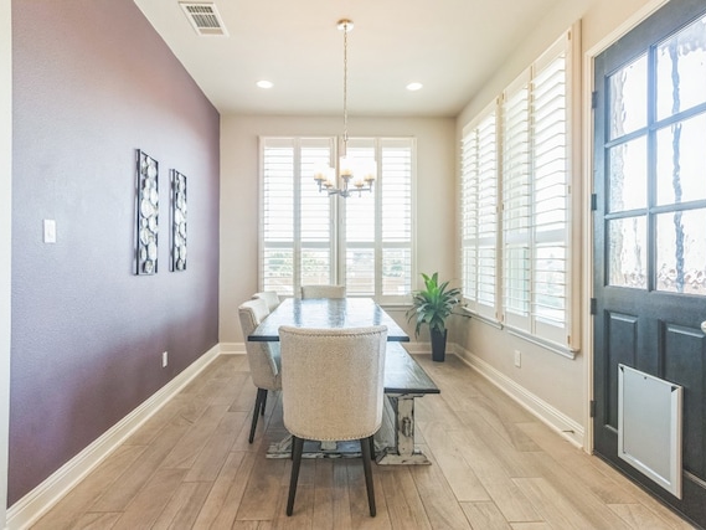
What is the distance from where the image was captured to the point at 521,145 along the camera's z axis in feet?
10.7

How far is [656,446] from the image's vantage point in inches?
76.5

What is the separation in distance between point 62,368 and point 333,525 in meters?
1.55

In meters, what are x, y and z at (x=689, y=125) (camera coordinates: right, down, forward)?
(1.51, -0.63, 1.81)

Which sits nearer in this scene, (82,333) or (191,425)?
(82,333)

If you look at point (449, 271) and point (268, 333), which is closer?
point (268, 333)

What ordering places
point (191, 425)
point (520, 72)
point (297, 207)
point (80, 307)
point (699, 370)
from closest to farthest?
point (699, 370) → point (80, 307) → point (191, 425) → point (520, 72) → point (297, 207)

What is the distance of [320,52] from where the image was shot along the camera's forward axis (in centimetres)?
339

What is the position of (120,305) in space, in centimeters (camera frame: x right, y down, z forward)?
(-153, 27, 255)

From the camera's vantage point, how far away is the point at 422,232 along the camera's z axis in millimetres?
5023

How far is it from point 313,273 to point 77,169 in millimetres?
3023

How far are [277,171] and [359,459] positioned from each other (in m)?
3.58

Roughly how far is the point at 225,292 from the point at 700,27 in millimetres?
4625

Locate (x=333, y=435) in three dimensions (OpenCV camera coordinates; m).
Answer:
(-0.09, 0.78, 1.80)

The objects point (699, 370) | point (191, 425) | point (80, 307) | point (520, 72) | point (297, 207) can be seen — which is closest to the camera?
point (699, 370)

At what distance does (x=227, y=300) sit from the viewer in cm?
489

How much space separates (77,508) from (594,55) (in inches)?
146

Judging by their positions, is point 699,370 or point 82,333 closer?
point 699,370

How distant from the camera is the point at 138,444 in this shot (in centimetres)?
249

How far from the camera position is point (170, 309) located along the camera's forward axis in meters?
3.37

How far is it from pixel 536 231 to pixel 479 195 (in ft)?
4.12

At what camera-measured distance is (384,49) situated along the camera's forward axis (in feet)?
11.0

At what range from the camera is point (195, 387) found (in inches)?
141
